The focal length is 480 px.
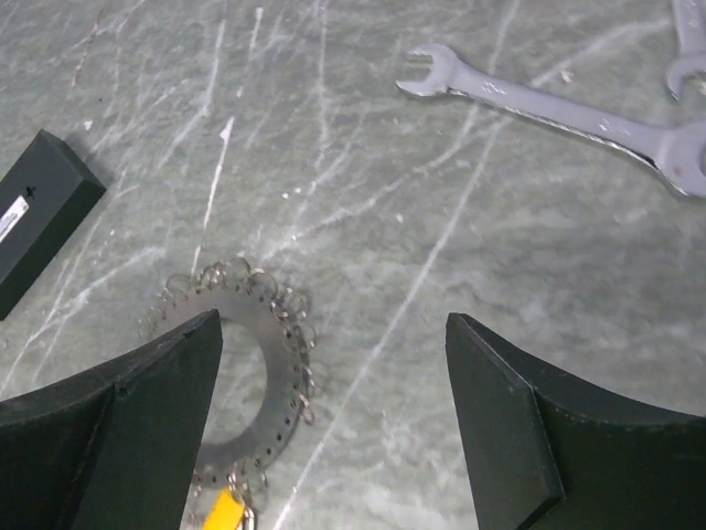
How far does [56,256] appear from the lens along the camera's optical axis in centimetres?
43.8

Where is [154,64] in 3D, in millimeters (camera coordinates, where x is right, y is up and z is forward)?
(-193, 195, 463)

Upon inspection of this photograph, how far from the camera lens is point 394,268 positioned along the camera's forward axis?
0.312m

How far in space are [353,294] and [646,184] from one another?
18.5 centimetres

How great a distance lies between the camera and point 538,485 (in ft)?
0.250

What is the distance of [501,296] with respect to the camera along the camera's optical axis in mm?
283

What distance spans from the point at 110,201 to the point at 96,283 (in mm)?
76

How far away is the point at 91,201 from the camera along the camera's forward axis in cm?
43.3

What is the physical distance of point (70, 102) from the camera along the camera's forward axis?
0.498 meters

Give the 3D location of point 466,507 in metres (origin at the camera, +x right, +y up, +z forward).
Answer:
(0.061, -0.131, 0.259)

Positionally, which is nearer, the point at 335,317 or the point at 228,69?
the point at 335,317

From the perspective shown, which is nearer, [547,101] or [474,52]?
[547,101]

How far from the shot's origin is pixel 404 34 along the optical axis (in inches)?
14.22

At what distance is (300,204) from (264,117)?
9.1cm

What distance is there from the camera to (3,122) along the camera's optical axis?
534 millimetres

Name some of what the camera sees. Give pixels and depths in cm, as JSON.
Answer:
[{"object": "flat black rectangular box", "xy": [23, 220], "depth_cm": 43.1}, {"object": "long silver open-ended wrench", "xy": [581, 123], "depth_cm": 28.9}]

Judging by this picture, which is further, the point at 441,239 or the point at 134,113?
the point at 134,113

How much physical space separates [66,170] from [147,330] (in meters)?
0.175
